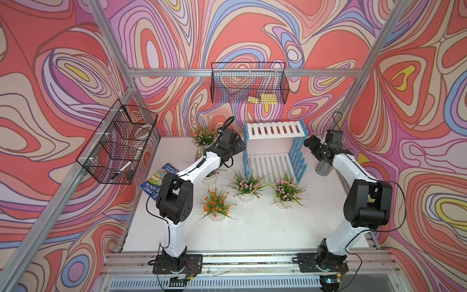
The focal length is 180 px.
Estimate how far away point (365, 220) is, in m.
0.491
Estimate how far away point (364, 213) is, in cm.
49.0
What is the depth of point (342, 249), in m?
0.612
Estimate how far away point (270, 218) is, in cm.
87.8
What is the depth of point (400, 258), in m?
0.733
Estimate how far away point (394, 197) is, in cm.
74.8
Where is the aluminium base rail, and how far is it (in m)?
(381, 270), 0.730 m
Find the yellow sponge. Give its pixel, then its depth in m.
(265, 100), 0.850 m
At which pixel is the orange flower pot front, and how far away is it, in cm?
(214, 207), 75.0 cm
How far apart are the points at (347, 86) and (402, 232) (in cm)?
75.0
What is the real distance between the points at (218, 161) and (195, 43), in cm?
59.2
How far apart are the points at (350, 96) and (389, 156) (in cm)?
41.2
